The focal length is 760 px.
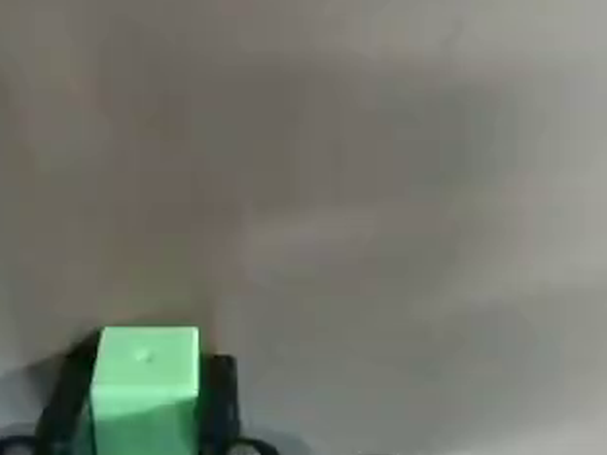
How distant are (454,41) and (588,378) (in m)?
0.10

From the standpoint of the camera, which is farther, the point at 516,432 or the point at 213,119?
the point at 516,432

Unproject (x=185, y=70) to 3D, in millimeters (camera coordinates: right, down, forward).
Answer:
(-20, -27, 129)

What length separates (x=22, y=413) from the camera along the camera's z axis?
15.3 centimetres

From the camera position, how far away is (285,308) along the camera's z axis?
0.16 meters

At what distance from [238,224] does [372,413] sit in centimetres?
6.1

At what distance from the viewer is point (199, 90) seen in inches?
5.17

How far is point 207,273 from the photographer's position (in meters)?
0.15

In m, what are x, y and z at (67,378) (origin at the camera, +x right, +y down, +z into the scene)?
(-0.043, 0.027, 0.135)

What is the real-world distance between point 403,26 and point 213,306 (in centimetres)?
6.6

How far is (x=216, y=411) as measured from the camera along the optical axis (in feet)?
0.42

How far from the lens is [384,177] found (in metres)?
0.15

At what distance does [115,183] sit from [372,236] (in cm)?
5.3

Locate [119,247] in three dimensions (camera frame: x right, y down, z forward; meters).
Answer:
(-0.035, 0.004, 0.142)

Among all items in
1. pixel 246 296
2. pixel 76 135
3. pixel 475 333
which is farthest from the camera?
pixel 475 333

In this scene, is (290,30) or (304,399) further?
(304,399)

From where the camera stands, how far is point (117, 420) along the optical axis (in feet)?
0.44

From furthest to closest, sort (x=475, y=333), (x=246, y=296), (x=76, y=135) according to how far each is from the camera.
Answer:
(x=475, y=333) > (x=246, y=296) > (x=76, y=135)

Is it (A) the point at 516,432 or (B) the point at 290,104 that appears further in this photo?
(A) the point at 516,432

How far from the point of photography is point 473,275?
0.17m

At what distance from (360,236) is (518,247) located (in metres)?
0.04

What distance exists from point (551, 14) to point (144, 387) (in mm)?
101

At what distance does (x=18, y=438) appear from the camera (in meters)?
0.11
